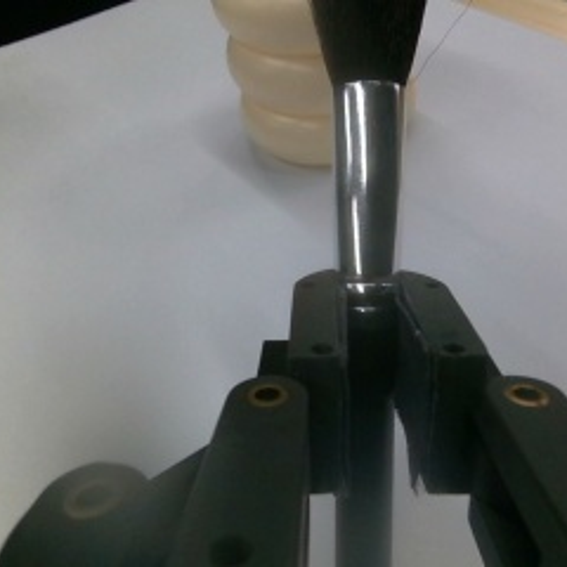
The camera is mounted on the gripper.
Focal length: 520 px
Of the silver ferrule and the cream ribbed holder, the one farther from the camera is the cream ribbed holder.
In real life, the silver ferrule is about 0.03 meters long.
